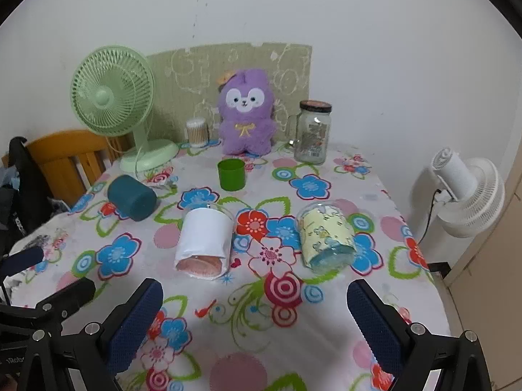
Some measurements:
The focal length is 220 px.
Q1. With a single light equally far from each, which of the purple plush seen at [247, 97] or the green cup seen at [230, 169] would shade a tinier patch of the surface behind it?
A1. The green cup.

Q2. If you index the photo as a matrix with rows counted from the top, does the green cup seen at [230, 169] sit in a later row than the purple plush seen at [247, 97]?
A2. Yes.

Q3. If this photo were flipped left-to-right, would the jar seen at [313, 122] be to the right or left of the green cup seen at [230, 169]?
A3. Left.

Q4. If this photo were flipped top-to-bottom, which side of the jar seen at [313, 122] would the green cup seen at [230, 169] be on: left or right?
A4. Left.

